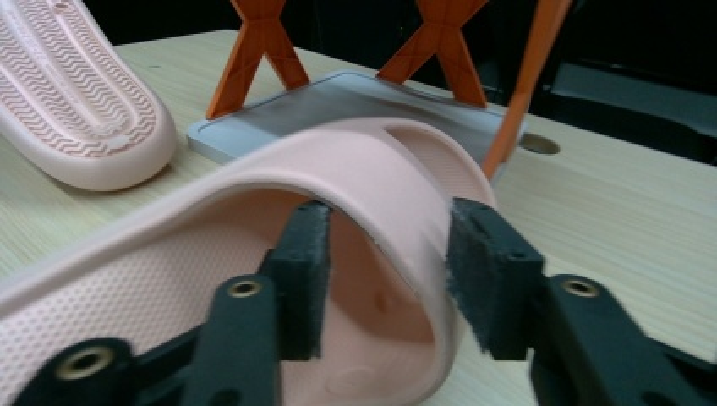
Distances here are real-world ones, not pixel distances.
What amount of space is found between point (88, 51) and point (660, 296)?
16.88 inches

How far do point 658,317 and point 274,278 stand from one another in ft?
0.770

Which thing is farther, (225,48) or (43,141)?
(225,48)

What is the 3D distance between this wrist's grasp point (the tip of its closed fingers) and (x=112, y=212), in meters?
0.203

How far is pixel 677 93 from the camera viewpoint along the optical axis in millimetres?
1263

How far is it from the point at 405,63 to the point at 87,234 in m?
0.360

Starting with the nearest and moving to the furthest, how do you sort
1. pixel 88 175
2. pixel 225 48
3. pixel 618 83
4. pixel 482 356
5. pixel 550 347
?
pixel 550 347 → pixel 482 356 → pixel 88 175 → pixel 225 48 → pixel 618 83

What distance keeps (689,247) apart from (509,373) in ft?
0.644

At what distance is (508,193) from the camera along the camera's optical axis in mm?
296

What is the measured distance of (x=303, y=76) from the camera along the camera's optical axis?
409 millimetres

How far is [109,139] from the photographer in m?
0.242

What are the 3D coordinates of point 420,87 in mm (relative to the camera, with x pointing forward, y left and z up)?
(478, -83, 153)

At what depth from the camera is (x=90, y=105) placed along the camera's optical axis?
258 millimetres

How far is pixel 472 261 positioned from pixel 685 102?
65.21 inches

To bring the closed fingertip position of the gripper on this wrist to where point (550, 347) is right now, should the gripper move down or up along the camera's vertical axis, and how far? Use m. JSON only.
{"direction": "down", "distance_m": 0.018}

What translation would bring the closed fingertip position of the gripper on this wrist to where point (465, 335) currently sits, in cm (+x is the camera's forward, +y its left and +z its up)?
(7.0, -4.5, -5.7)

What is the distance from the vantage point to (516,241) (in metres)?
0.079

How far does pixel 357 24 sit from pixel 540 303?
5.678 ft

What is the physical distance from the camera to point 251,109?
352mm

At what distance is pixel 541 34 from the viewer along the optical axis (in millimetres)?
192

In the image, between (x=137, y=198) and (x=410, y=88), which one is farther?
(x=410, y=88)

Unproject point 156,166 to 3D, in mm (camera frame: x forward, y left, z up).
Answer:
(257, 141, 26)

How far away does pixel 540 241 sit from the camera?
0.251 meters

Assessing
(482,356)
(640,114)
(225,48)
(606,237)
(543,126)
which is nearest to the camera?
(482,356)

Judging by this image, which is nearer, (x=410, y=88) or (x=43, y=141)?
(x=43, y=141)

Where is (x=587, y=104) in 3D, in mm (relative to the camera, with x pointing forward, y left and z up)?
(1149, -728, 316)

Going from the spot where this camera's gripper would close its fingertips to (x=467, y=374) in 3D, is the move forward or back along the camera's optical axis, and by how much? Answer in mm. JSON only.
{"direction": "forward", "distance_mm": 54}
